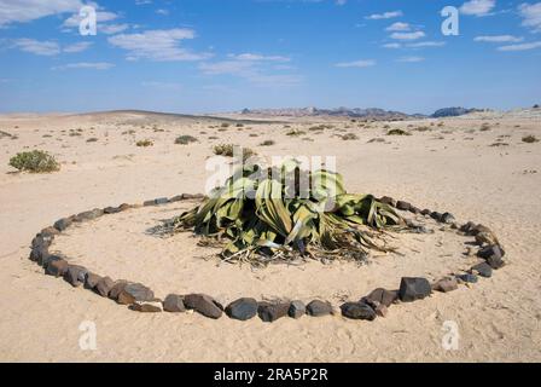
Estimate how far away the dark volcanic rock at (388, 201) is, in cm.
675.8
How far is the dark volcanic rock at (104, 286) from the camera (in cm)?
394.7
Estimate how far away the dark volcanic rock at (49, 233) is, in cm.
561.7
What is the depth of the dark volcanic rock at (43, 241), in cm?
525.0
